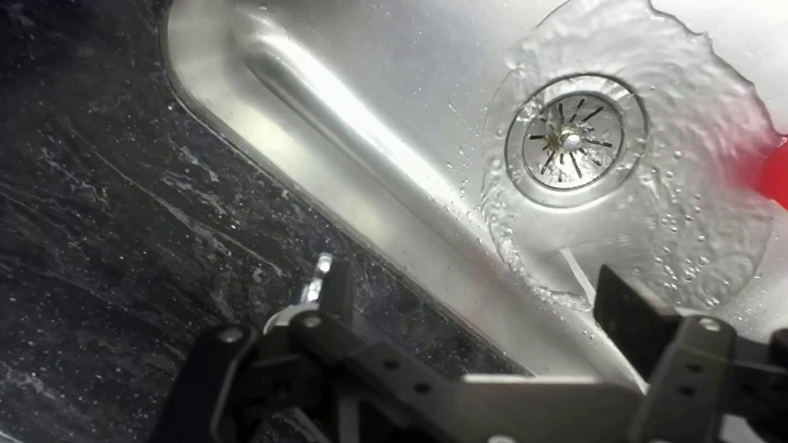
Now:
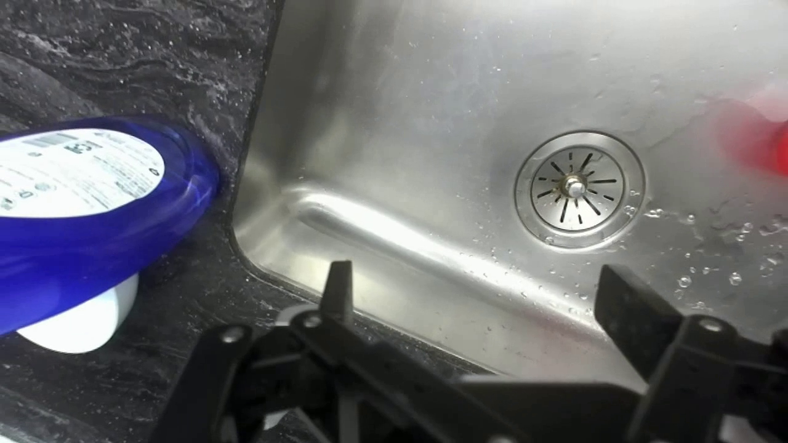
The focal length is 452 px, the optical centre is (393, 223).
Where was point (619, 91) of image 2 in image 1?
[665, 43]
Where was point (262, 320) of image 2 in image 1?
[172, 178]
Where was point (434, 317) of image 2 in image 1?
[397, 237]
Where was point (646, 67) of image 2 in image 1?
[702, 25]
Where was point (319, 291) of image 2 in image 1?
[271, 160]
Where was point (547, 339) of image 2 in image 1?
[488, 295]
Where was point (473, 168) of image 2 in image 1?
[480, 77]
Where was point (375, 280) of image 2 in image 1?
[334, 173]
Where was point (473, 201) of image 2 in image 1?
[464, 118]
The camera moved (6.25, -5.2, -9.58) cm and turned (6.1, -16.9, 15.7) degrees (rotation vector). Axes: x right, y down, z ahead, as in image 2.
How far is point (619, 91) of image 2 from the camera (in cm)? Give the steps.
Match in image 1: (665, 43)
Lens distortion: small
With the camera's turn undone = (665, 43) rotated by (-6.1, 16.9, -15.7) degrees = (797, -38)
Shift in x = 797 - 619 = 178 px
Pixels from centre = 797 - 393 = 404 px
Depth = (focal length * move right - pixels from centre * move ahead) / shift = (452 * 6.25 - 404 * (-9.58)) / 178 = (2825 - (-3870.32)) / 178 = 6695.32 / 178 = 37.6 cm
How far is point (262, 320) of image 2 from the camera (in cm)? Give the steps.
Match in image 1: (172, 178)
Lens distortion: small
With the camera's turn undone = (172, 178) rotated by (-6.1, 16.9, -15.7) degrees = (321, 267)
Shift in x = 321 - 262 = 59 px
Pixels from centre = 321 - 393 = -72 px
Depth = (focal length * move right - pixels from centre * move ahead) / shift = (452 * 6.25 - (-72) * (-9.58)) / 59 = (2825 - 689.76) / 59 = 2135.24 / 59 = 36.2 cm
